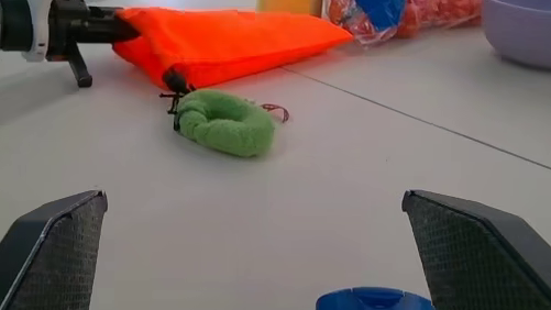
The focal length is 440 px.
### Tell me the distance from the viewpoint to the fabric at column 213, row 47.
About 36.9 cm.

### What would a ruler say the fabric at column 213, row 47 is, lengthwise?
About 19.2 cm.

